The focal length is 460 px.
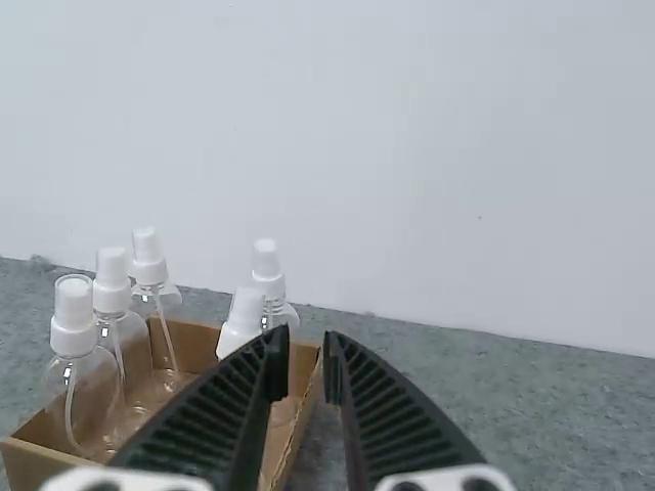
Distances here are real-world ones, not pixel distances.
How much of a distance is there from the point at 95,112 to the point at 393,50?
1.034ft

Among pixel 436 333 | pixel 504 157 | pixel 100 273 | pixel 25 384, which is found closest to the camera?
pixel 100 273

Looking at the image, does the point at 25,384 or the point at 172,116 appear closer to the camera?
the point at 25,384

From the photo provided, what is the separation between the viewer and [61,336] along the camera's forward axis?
0.248 m

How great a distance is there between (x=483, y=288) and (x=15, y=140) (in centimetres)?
54.0

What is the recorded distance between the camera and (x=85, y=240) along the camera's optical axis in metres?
0.546

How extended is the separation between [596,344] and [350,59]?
38.9cm

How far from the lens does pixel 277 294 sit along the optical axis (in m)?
0.318

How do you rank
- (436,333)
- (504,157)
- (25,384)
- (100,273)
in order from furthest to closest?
1. (436,333)
2. (504,157)
3. (25,384)
4. (100,273)

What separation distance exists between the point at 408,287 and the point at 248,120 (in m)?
0.245

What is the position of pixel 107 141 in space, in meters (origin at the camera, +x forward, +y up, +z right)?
(0.498, 0.112, -0.247)

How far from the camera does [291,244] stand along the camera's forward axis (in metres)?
0.508

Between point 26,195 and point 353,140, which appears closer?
point 353,140

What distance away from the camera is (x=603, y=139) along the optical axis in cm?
42.3

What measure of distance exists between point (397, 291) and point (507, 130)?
0.198m

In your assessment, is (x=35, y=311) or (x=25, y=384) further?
(x=35, y=311)

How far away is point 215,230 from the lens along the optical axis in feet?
1.693

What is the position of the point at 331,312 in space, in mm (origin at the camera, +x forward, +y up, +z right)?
(517, -75, -7)

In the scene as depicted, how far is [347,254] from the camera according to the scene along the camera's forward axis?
0.501 m

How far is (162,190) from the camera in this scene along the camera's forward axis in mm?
509

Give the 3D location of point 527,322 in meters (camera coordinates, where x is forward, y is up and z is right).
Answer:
(0.498, -0.083, 0.204)

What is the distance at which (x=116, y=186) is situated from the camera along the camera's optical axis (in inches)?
20.28

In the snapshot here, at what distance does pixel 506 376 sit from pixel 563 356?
0.082 metres
